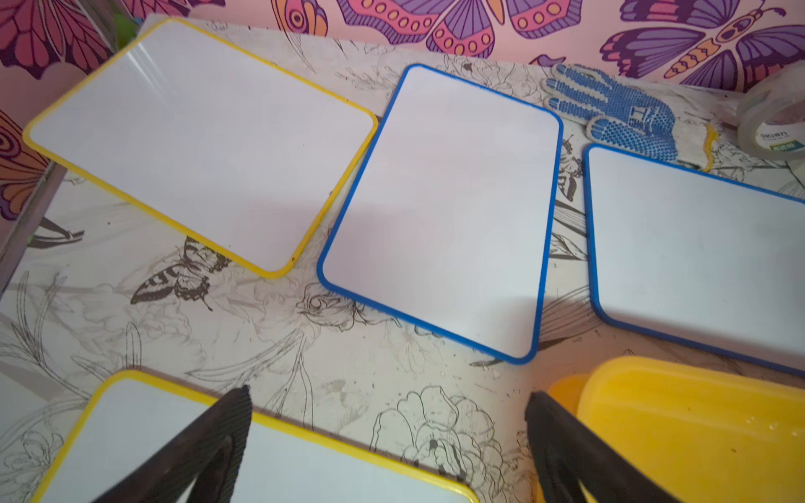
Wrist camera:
Prompt: Would the centre of the photo get closer to the yellow tray at (708,430) if the yellow tray at (708,430) were nudged slightly leftward?
Response: Yes

Prompt: Suppose the board at (216,140) gets nudged to the left in the picture; would it end up more centred?
Response: No

